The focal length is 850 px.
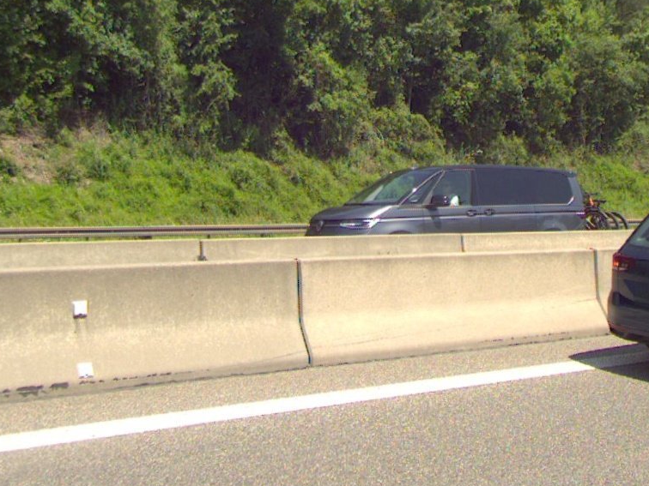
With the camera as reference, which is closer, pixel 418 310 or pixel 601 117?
pixel 418 310

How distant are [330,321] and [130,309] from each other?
5.54ft

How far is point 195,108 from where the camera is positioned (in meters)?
38.9

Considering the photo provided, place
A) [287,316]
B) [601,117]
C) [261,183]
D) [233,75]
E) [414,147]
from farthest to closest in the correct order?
[601,117]
[414,147]
[233,75]
[261,183]
[287,316]

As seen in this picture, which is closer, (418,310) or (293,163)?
(418,310)

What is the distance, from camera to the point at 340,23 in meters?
41.7

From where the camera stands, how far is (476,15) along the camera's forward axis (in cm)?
4751

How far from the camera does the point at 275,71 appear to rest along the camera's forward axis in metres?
42.4

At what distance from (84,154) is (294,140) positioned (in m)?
11.2

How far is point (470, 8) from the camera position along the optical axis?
1834 inches

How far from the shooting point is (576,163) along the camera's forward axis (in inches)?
1962

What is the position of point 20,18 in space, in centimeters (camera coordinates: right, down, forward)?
(-1239, -881, 3379)

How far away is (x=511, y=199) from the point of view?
13945 mm

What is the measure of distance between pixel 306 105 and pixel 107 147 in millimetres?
10572

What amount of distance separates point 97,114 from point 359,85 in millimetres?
12392

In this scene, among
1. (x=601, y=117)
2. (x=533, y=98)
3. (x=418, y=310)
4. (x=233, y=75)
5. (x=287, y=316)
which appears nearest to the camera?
(x=287, y=316)

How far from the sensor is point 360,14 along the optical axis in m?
46.5

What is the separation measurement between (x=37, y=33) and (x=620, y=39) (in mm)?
35690

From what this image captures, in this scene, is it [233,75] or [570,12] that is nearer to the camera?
[233,75]

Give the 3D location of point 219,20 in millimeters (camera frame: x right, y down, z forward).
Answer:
(-4948, -10040, 38964)

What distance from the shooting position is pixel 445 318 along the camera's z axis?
7679 mm

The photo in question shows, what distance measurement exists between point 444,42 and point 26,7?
2135cm

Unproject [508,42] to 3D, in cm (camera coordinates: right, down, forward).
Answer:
(1011, -1060, 4591)
